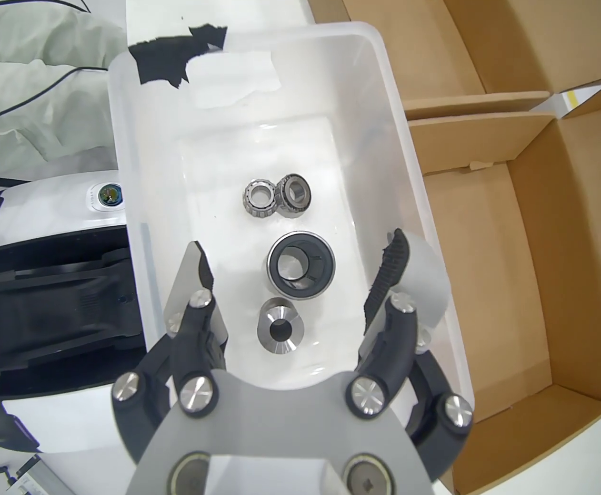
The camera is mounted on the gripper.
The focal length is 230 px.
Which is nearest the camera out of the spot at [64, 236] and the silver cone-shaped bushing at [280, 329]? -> the silver cone-shaped bushing at [280, 329]
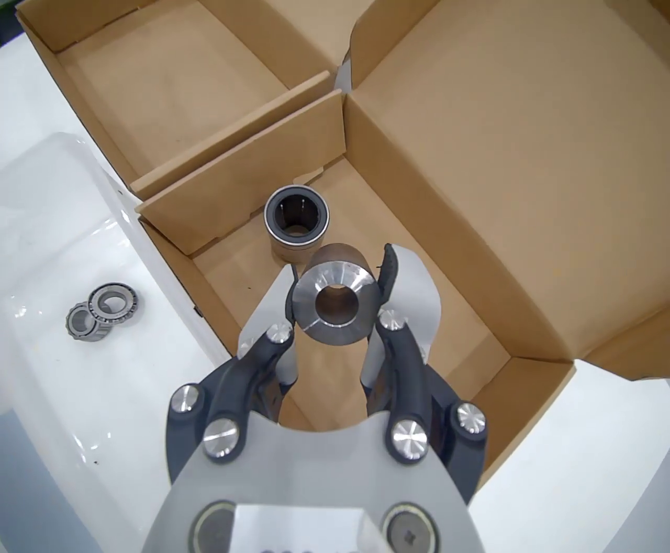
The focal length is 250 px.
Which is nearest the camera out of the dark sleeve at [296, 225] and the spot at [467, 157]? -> the spot at [467, 157]
